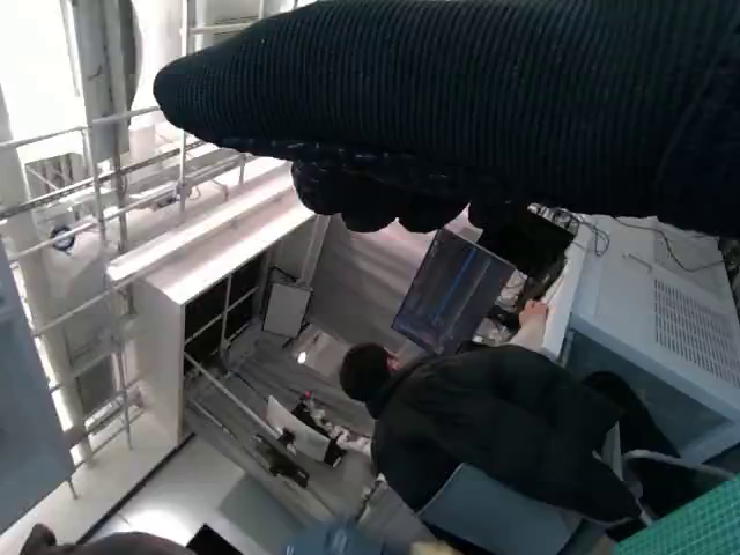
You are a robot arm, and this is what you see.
The distance from the camera to the glove seen at (463, 104) is 6.3 centimetres.
Looking through the camera, pixel (337, 96) is about 6.8 centimetres away.
In this image, the depth of pixel (439, 121) is roughly 6.5 centimetres.
